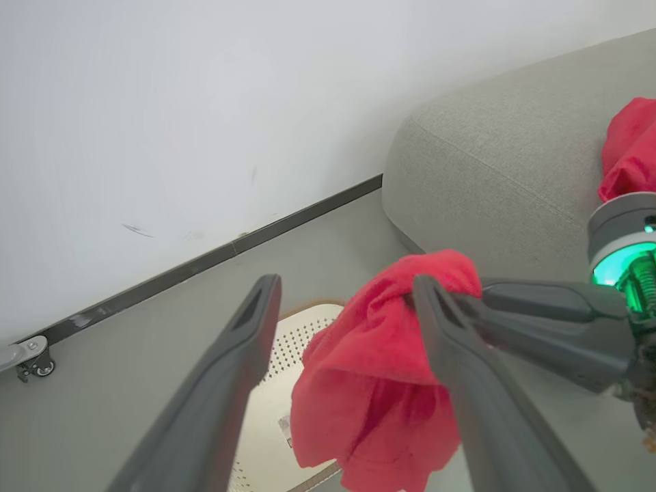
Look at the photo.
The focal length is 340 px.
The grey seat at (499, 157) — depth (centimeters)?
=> Approximately 46.3 cm.
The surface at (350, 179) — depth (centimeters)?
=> Approximately 92.5 cm.
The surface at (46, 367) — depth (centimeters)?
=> Approximately 69.7 cm.
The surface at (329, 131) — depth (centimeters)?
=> Approximately 78.7 cm.
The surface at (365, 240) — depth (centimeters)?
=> Approximately 85.9 cm.
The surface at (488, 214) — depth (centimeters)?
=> Approximately 48.0 cm.
